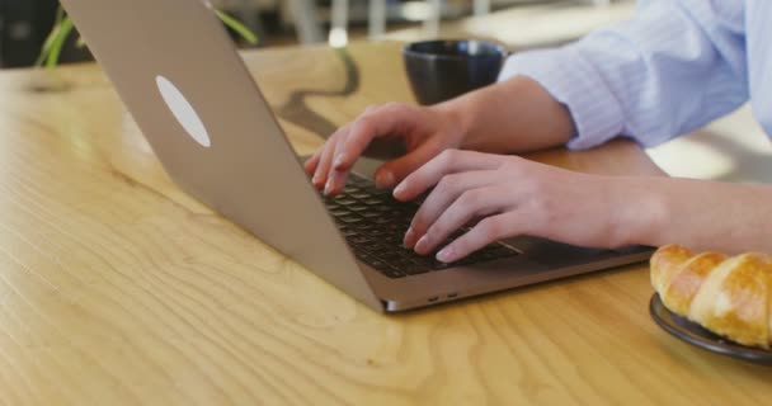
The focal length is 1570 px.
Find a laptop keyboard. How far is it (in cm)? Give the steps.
Pixel: (389, 231)
Opposite edges: (325, 203), (516, 254)
Size in the image = sqrt((516 - 325)^2 + (254 - 203)^2) = 198 px
Real size ≈ 14.2 cm
Distance from the camera = focal length * real size / size in the image = 1570 * 14.2 / 198 = 112.6 cm
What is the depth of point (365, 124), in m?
1.226
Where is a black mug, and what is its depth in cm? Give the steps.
Pixel: (451, 67)
Opposite edges: (408, 74), (505, 58)
Size in the image = sqrt((505 - 408)^2 + (74 - 58)^2) = 98 px
Real size ≈ 9.3 cm
Distance from the camera = focal length * real size / size in the image = 1570 * 9.3 / 98 = 149.0 cm
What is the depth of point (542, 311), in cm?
102.2
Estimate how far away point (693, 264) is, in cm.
97.2
